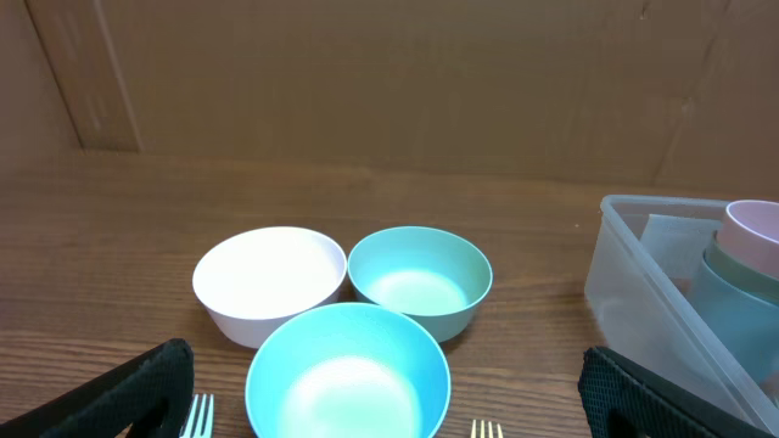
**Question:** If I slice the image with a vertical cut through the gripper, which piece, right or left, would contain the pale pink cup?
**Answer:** right

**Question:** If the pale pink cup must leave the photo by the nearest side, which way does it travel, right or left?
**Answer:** right

